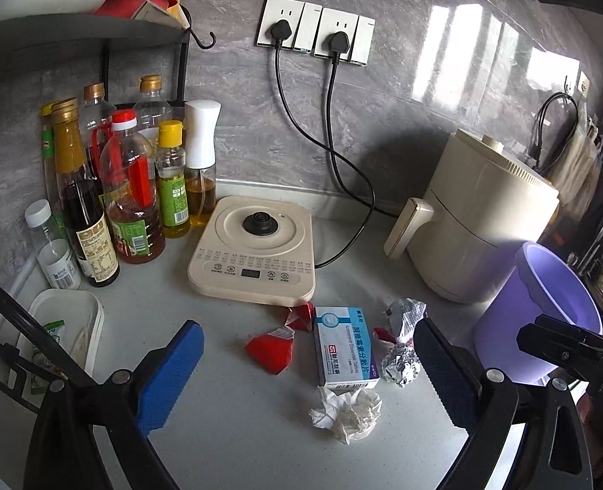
**distance camera pixel (324, 49)
Tell me briefly.**
It's roughly 33.0 centimetres from the lens.

**Need to know the nearer one: pixel (314, 98) or pixel (514, 332). Tell me briefly.**
Pixel (514, 332), I think.

**What's the camera's distance to pixel (228, 311)? Tell me briefly.**
Depth: 32.0 centimetres.

**i need the depth for pixel (146, 90)
Tell me briefly.**
The camera is 28.4 centimetres from pixel (146, 90).

**What is the distance between the camera and pixel (397, 31)? Tell me briefly.**
About 31.1 centimetres from the camera.

**Pixel (248, 355) — depth? Tell me briefly.**
It's 27.9 centimetres away.

**Straight-line distance, pixel (228, 311) to pixel (314, 98)? Tell me briefly.**
~35.3 centimetres

